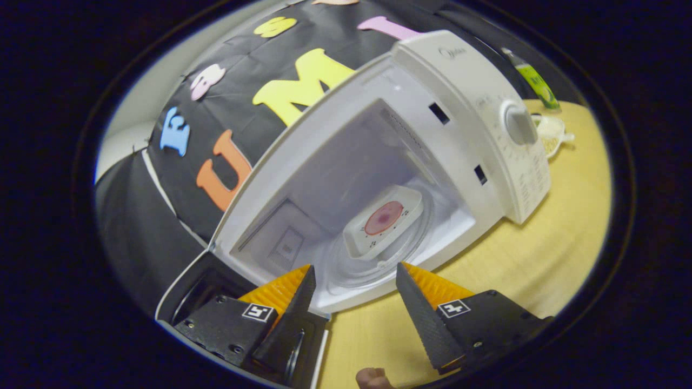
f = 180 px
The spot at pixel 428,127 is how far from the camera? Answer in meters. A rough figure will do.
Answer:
Roughly 0.12 meters.
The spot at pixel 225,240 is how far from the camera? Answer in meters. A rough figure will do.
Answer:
Roughly 0.17 meters.
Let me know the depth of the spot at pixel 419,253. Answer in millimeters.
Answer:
Roughly 195 millimeters.
